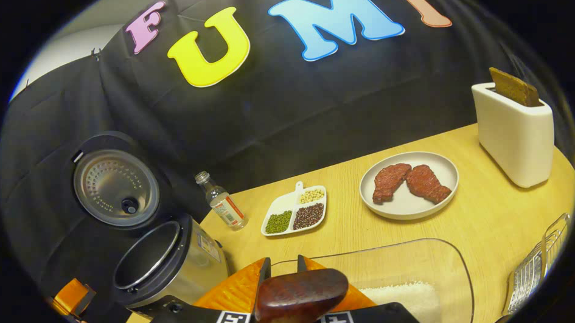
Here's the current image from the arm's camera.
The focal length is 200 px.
* **the surface at column 147, row 69 depth from viewpoint:** 57.7cm
* **Euclidean distance the surface at column 399, row 68 to the surface at column 147, row 69:** 94.0cm
* **the surface at column 399, row 68 depth estimate:** 44.7cm
* **est. distance the surface at column 369, row 234 to the surface at column 307, row 207:** 18.2cm
* **range to the surface at column 307, row 207:** 44.9cm
* **closest between the surface at column 369, row 234 and the surface at column 393, row 95:** the surface at column 369, row 234
